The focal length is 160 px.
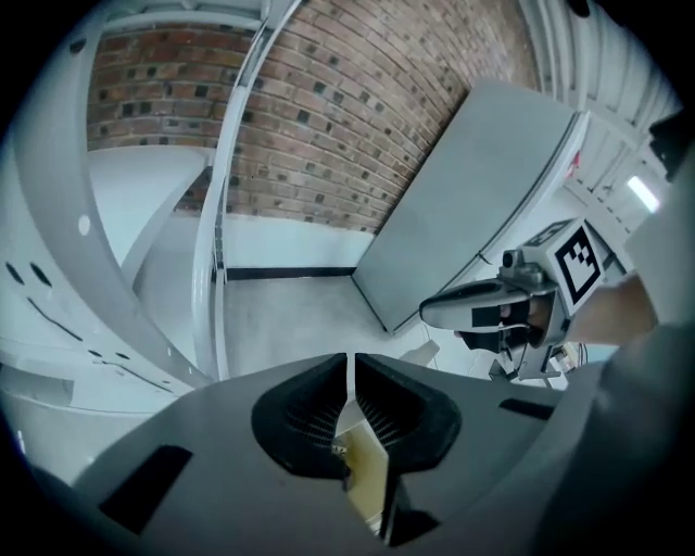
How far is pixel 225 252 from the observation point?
0.627m

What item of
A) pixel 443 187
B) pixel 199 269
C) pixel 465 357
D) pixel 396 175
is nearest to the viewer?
pixel 199 269

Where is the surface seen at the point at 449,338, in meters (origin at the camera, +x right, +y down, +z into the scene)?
(0.847, 0.538, 1.231)

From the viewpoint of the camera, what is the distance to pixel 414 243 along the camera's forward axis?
814mm

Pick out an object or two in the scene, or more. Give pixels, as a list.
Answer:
- cream bin [364,480]

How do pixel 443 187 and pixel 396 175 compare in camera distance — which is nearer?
pixel 443 187

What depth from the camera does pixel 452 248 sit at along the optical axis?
0.662 meters

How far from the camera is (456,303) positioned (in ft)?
0.455

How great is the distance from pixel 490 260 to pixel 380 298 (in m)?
0.644

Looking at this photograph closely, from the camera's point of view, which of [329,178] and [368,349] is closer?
[329,178]

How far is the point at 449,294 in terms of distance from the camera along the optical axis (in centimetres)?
17.4

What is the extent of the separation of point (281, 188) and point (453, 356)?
62.31 inches

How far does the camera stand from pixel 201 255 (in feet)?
0.759

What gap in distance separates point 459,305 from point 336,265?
3.223 feet

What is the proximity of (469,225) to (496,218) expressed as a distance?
4.55 inches

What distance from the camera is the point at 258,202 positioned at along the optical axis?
0.617 metres

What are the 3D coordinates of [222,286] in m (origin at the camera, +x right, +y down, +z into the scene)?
(-0.561, 0.046, 0.611)

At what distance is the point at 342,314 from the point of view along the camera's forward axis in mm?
964
